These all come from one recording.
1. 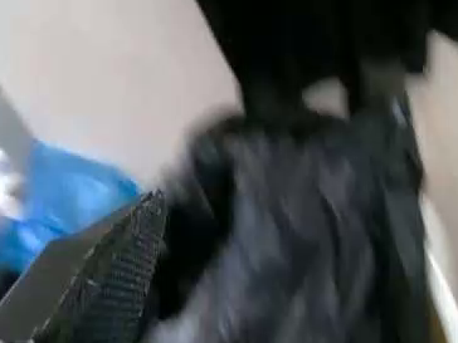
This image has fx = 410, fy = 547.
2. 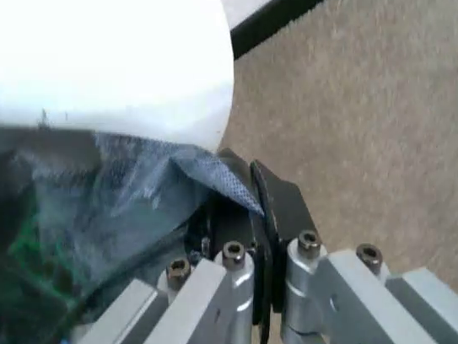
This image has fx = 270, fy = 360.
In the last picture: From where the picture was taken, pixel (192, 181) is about 122 mm away.
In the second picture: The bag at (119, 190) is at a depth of 119 mm.
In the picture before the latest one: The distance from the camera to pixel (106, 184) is 694 mm.
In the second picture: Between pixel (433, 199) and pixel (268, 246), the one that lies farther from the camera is pixel (433, 199).
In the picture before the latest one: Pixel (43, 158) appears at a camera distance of 720 mm.
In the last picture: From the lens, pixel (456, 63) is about 359 mm away.
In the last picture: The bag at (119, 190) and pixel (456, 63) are 427 mm apart.
